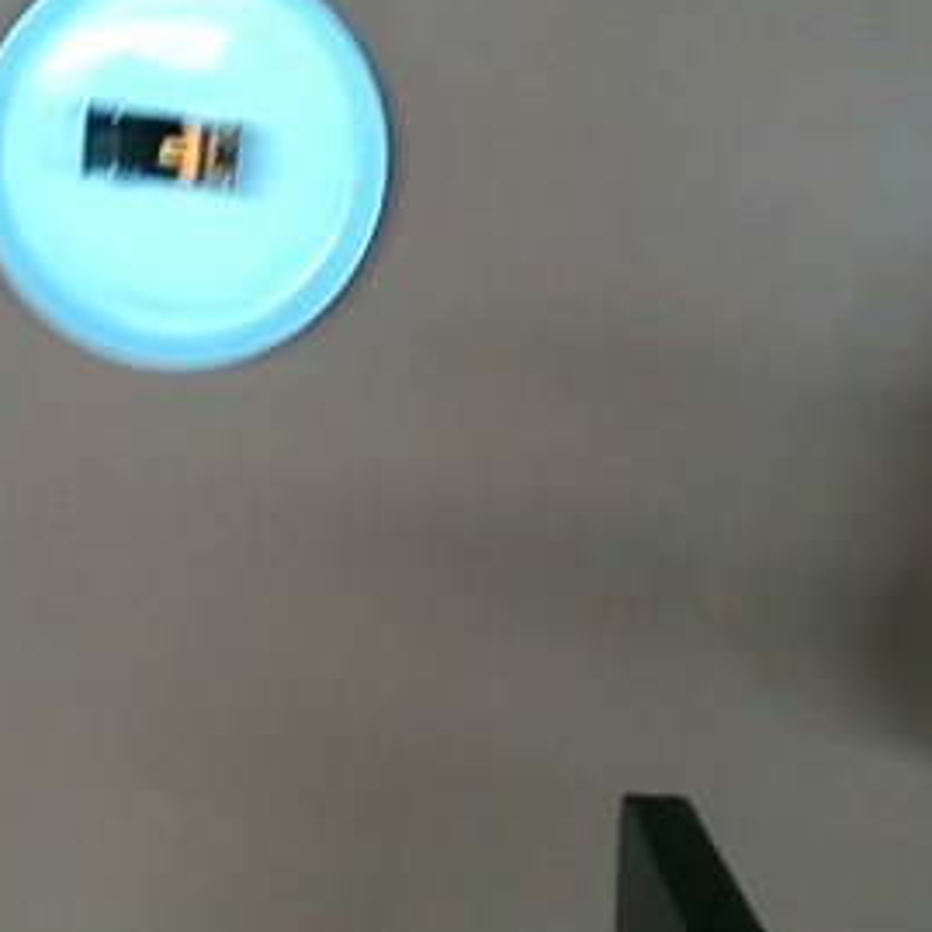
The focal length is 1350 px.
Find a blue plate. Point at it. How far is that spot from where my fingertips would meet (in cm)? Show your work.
Where the fingertips would meet: pixel (224, 869), depth ≈ 16.4 cm
Blue plate: pixel (171, 275), depth ≈ 61.7 cm
Ahead = object depth − fingertip depth = 61.7 − 16.4 = 45.3 cm
Right of the fingertips ≈ -5.3 cm
Down from the fingertips ≈ -10.2 cm
Distance = √(ahead² + right² + down²) = √(45.3² + (-5.3)² + (-10.2)²) = 46.7 cm
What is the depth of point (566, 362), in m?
0.629
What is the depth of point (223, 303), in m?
0.619
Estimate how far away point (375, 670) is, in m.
0.654
